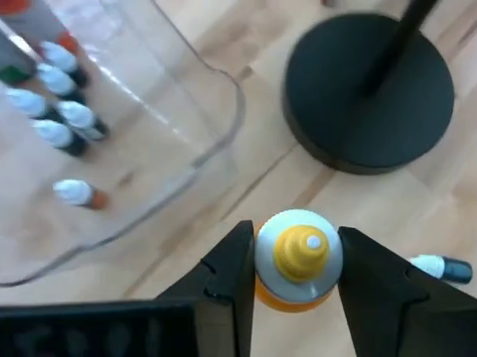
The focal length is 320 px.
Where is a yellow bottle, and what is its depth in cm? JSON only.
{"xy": [299, 246], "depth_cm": 8.5}
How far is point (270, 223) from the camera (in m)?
0.099
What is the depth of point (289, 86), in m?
0.274
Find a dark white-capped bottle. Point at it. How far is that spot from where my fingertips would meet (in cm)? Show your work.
Where the fingertips would meet: pixel (299, 237), depth ~ 11.0 cm
Dark white-capped bottle: pixel (59, 135), depth ~ 24.3 cm
Ahead = object depth - fingertip depth = 24.3 - 11.0 = 13.3 cm
Right of the fingertips ~ -17.1 cm
Down from the fingertips ~ -5.4 cm
Distance = sqrt(ahead**2 + right**2 + down**2) = sqrt(13.3**2 + (-17.1)**2 + (-5.4)**2) = 22.3 cm
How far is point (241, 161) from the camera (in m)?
0.285
